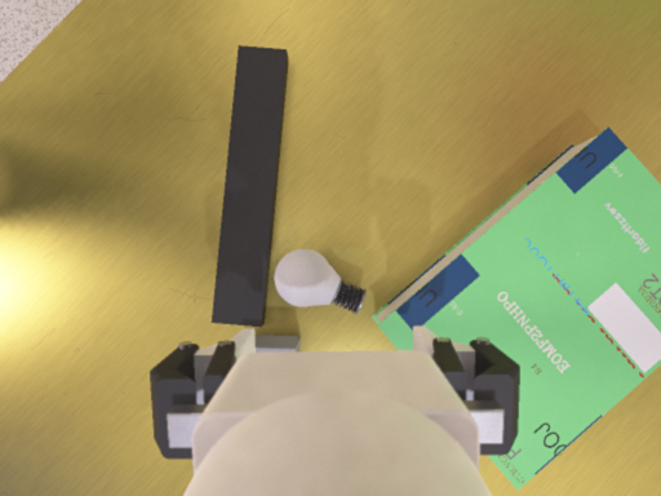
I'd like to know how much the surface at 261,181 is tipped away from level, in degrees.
0°.
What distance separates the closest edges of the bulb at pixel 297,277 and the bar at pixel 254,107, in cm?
0.8 centimetres.
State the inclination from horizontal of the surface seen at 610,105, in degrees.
0°.
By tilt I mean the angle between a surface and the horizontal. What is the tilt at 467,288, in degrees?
0°.
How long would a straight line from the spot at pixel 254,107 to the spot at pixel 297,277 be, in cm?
11.2 centimetres.
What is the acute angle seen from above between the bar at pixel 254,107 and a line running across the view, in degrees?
85°.
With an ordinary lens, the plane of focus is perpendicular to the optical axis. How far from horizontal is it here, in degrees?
2°.
